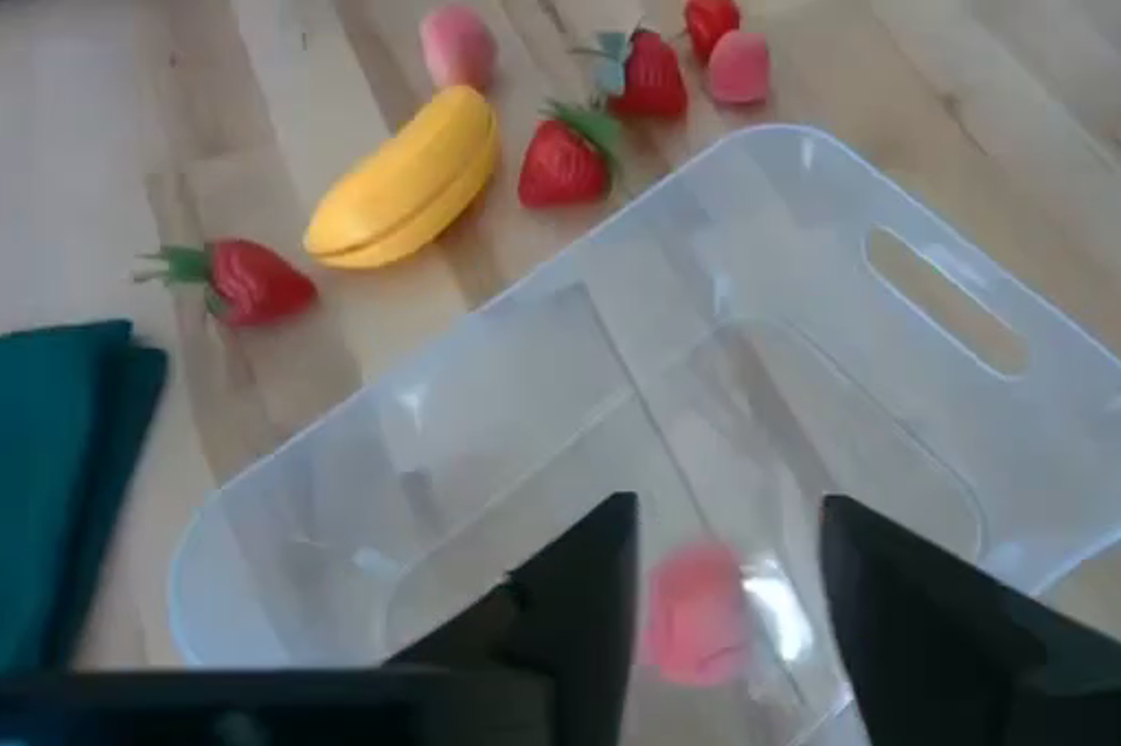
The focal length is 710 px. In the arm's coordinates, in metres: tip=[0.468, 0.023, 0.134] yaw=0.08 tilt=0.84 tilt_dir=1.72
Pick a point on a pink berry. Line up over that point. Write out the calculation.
Pink berry: at (694, 613)
Going straight down, the gripper lands at: (733, 648)
Offset right in the picture: about -0.012 m
Offset up in the picture: about 0.010 m
Picture right, in the arm's axes = (cos(yaw), sin(yaw)) = (cos(0.08), sin(0.08)) = (0.997, 0.080)
Picture up, in the arm's axes = (-sin(yaw), cos(yaw)) = (-0.080, 0.997)
Move = offset right * picture right + offset up * picture up = -0.012 * (0.997, 0.080) + 0.010 * (-0.080, 0.997) = (-0.013, 0.009) m
New position = tip + move = (0.468, 0.023) + (-0.013, 0.009) = (0.455, 0.032) m
Distance to move = sqrt((-0.013)^2 + 0.009^2) = 0.016 m
Lined up before moving (within 0.02 m)? 0.016 < 0.02, so yes
